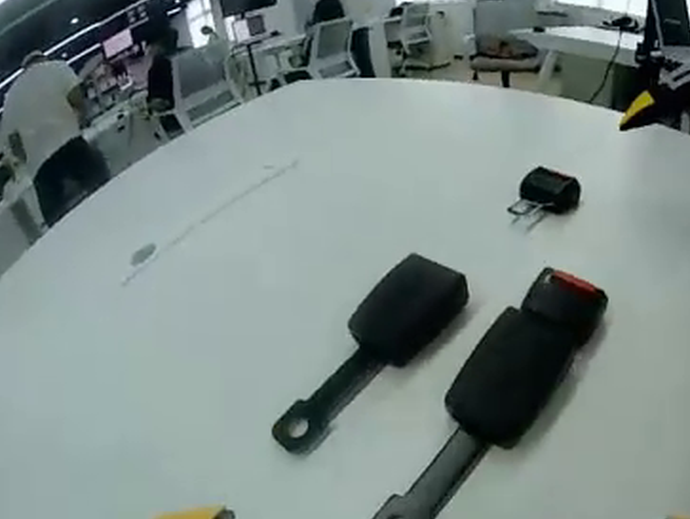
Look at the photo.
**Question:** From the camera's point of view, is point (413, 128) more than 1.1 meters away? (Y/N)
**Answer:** N.

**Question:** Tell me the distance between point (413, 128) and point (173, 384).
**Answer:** 0.448 meters.

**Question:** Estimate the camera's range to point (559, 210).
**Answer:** 0.333 meters.

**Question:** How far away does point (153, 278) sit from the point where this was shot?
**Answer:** 0.396 meters.

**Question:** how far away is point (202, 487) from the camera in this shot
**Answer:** 0.203 meters.

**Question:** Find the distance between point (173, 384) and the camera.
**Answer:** 0.273 meters.

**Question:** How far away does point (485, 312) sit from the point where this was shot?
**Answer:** 0.258 meters.

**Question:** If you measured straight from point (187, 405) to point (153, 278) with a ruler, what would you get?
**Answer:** 0.187 meters.

